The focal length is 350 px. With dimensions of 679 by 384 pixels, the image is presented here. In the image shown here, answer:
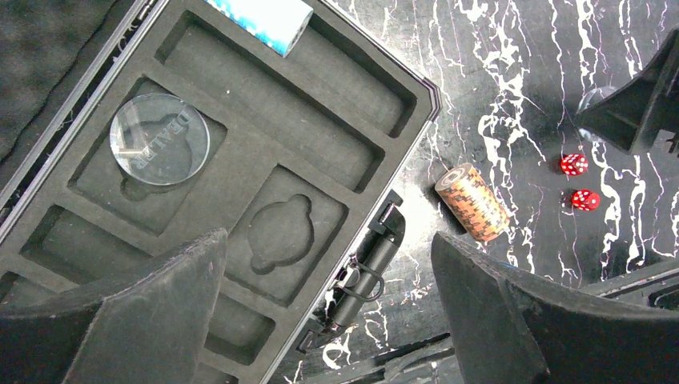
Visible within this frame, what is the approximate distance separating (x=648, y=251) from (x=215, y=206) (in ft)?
1.65

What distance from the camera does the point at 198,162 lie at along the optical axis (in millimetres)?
248

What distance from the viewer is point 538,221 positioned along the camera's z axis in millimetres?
375

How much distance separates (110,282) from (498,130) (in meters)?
0.36

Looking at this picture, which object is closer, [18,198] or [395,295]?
[18,198]

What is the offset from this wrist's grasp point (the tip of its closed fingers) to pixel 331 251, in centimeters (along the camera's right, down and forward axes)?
(0.1, 2.6, 11.8)

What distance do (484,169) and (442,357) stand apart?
204 millimetres

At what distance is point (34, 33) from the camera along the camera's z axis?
0.20 metres

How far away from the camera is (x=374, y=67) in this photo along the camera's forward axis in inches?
10.74

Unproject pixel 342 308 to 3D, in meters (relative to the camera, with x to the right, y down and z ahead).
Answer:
(0.008, 0.101, 0.308)

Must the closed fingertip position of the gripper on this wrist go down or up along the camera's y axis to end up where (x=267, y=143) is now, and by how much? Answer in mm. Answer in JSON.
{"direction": "up", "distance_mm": 55}

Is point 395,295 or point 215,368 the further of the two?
point 395,295

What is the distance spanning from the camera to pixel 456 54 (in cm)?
33.4

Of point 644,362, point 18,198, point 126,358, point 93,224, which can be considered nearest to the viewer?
point 644,362

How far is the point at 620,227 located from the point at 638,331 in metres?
0.46

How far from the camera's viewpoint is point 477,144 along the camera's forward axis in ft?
1.14

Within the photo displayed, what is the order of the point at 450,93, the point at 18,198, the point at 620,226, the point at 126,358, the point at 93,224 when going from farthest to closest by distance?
1. the point at 620,226
2. the point at 450,93
3. the point at 93,224
4. the point at 18,198
5. the point at 126,358

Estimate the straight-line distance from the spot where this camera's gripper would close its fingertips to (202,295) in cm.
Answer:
5.5

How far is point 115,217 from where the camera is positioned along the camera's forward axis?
231mm

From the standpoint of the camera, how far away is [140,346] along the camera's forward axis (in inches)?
3.23

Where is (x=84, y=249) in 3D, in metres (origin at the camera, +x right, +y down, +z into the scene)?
(-0.180, 0.039, 0.247)

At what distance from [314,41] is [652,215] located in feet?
1.47

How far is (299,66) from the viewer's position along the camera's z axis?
270mm

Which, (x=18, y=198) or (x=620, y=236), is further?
(x=620, y=236)

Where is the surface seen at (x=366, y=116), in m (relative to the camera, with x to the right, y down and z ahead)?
(0.027, -0.065, 0.287)

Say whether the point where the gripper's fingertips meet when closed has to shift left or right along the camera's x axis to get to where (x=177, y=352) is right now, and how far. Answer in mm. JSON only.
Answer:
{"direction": "left", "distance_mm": 44}

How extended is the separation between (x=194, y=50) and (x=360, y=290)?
0.772 feet
